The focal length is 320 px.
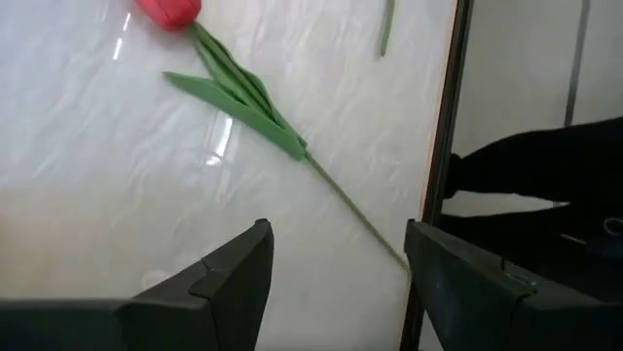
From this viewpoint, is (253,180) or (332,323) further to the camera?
(332,323)

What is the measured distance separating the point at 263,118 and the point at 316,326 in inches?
6.43

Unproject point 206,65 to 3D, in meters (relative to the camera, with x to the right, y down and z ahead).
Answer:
(-0.071, -0.075, 0.208)

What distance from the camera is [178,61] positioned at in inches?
7.89

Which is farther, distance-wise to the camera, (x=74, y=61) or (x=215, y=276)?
(x=74, y=61)

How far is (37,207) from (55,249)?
2.5 cm

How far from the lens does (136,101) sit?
191 millimetres

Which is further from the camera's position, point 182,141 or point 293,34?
point 293,34

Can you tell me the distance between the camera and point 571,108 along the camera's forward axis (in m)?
1.786

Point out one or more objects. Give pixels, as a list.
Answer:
- red tulip (171,10)

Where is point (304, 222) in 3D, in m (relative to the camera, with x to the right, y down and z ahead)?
(-0.008, 0.033, 0.239)

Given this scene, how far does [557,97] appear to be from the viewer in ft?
5.679

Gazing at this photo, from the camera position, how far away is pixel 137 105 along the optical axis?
19.2 cm

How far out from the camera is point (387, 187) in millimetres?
269

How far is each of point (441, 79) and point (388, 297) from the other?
204 millimetres

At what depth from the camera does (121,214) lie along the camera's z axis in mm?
190

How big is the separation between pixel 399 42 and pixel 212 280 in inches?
10.47

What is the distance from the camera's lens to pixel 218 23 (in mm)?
210
